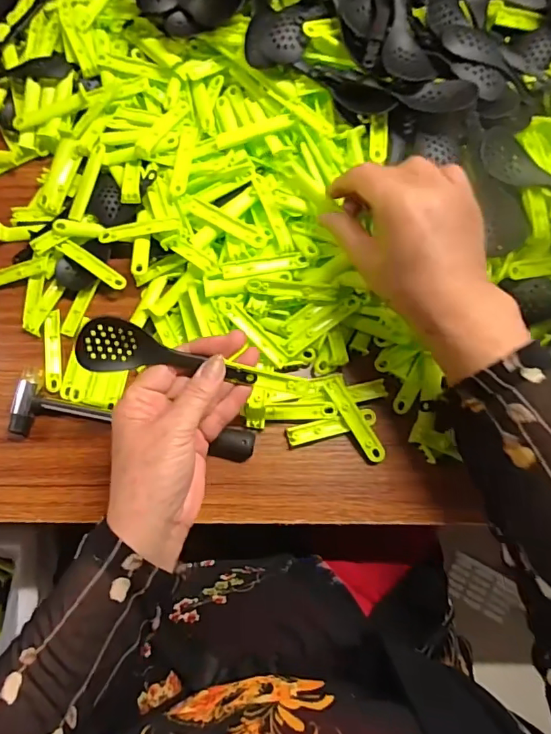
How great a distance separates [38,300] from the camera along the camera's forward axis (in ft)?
1.324

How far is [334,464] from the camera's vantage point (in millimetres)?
409

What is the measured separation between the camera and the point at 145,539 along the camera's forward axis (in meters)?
0.284

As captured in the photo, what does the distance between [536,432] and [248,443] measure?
195 millimetres

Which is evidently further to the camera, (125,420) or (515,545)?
(515,545)

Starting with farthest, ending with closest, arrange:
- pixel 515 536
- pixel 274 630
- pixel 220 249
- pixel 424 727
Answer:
pixel 220 249, pixel 274 630, pixel 515 536, pixel 424 727

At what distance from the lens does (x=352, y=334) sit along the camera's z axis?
1.407 ft

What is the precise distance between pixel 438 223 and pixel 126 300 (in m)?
0.260

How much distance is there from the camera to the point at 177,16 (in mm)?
438

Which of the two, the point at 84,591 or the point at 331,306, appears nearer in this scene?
the point at 84,591

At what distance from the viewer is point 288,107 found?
0.426m

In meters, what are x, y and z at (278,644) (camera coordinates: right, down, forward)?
(-0.001, 0.218, 0.376)

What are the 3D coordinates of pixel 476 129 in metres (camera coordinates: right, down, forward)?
(0.154, -0.188, 0.404)

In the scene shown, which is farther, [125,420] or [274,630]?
[274,630]

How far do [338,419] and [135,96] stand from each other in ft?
1.193

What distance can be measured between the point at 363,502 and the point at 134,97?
1.417 feet

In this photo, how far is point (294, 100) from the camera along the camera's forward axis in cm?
42.5

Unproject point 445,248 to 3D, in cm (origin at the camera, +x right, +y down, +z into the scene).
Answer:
(10.6, -7.7, 32.8)

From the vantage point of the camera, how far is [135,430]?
297mm

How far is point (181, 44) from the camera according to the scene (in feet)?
1.468

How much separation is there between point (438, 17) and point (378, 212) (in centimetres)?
19.5

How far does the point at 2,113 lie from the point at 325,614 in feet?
1.843

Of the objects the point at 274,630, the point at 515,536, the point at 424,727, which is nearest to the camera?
the point at 424,727
